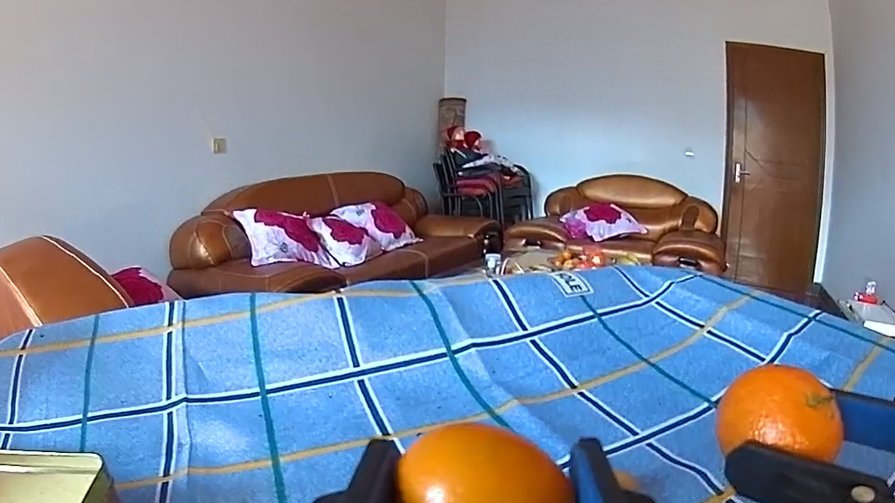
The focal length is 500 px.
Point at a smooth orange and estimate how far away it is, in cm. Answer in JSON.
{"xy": [481, 500], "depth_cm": 9.5}
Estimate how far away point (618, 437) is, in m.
0.330
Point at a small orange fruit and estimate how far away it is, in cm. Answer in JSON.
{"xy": [782, 407], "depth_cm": 13.6}
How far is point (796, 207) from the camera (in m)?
3.546
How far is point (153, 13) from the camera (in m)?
1.851
